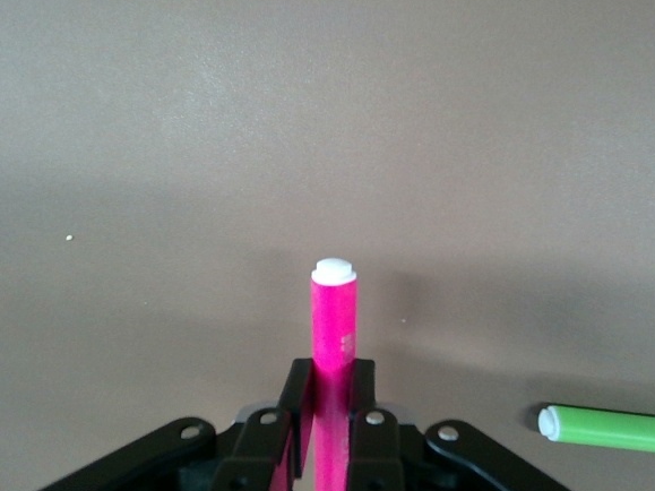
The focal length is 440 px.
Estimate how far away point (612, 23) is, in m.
0.189
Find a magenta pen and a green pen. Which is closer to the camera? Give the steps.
Magenta pen: at (333, 341), depth ≈ 14.7 cm
Green pen: at (632, 430), depth ≈ 19.6 cm
Comparison: 14.7 < 19.6
Closer to the camera: magenta pen
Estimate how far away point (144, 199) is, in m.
0.209
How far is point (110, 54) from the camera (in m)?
0.203
